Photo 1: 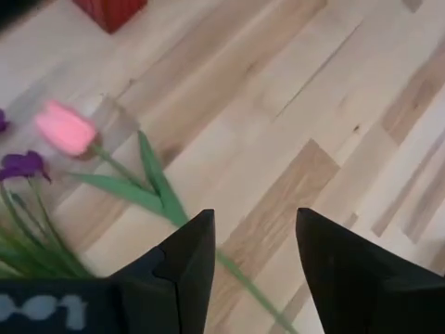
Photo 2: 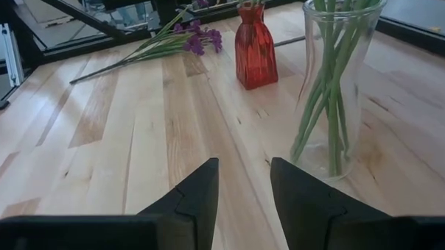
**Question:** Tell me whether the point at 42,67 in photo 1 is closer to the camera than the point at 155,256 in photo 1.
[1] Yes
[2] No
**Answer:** [2] No

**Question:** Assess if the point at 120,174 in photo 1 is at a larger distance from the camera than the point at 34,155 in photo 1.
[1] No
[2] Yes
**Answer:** [2] Yes

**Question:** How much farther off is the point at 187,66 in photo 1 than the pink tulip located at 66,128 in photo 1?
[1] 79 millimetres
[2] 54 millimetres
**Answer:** [2] 54 millimetres

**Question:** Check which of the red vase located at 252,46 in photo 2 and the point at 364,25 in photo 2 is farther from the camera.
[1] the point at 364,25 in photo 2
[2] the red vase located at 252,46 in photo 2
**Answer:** [2] the red vase located at 252,46 in photo 2

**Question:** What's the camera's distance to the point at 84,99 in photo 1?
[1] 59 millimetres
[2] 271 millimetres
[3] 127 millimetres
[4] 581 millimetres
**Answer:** [2] 271 millimetres

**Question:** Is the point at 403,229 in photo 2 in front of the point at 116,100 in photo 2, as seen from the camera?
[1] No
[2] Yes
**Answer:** [2] Yes

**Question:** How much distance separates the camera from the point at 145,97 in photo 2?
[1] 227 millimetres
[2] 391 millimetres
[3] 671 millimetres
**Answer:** [2] 391 millimetres

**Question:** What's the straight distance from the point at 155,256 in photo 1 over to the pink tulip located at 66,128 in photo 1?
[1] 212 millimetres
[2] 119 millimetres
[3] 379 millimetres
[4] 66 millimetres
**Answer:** [1] 212 millimetres

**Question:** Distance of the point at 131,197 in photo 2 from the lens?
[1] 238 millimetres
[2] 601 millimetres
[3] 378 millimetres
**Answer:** [1] 238 millimetres

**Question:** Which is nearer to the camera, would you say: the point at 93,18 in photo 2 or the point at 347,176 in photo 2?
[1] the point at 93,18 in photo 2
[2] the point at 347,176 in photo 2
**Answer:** [2] the point at 347,176 in photo 2

